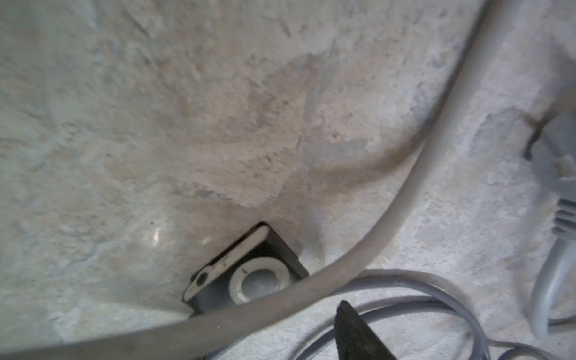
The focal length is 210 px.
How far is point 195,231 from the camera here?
74mm

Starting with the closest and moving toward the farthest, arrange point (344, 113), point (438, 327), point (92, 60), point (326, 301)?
point (92, 60) < point (344, 113) < point (326, 301) < point (438, 327)

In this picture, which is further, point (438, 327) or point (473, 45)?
point (438, 327)

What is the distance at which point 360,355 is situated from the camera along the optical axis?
6.6cm

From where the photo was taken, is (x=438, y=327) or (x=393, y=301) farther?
(x=438, y=327)

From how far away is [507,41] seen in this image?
0.076 m

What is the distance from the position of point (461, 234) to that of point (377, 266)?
44 millimetres

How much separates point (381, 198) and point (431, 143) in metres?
0.025

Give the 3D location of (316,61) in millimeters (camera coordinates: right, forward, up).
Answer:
(8, 64, 32)

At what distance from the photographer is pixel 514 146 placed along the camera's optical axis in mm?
94

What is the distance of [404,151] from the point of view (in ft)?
0.269

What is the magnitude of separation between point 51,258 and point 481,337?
0.230 metres

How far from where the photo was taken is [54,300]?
7.0 cm

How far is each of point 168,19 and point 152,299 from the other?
8.9 cm

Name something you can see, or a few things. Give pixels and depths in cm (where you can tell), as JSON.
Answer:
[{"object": "desk", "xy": [175, 119], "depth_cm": 6.0}, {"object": "moulded grey plug", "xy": [562, 172]}]

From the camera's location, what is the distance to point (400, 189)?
0.289ft

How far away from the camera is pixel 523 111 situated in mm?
88

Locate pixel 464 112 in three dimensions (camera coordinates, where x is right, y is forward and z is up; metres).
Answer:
(0.063, 0.081, 0.022)
